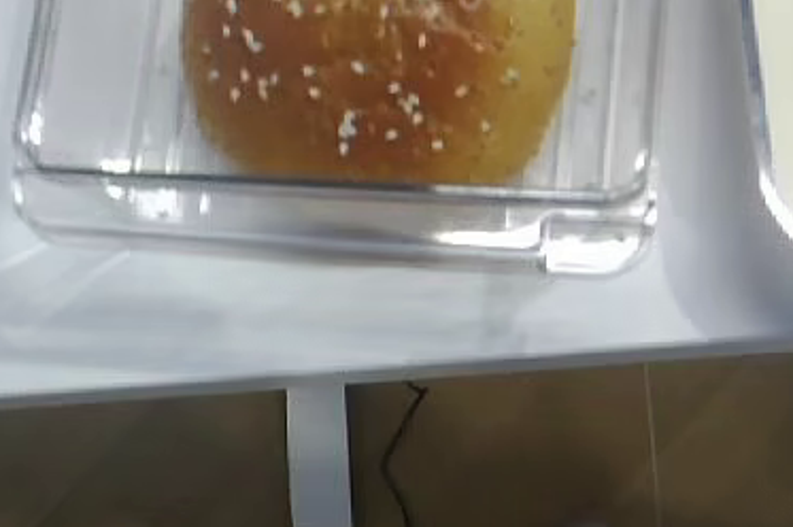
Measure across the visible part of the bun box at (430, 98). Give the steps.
Physical size ≈ 16.6 cm
Edge pixels: (24, 75), (652, 112)
Size in pixels = √((652 - 24)² + (112 - 75)²) = 629 px
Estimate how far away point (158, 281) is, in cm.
26.9
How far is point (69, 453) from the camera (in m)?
1.180
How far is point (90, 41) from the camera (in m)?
0.284
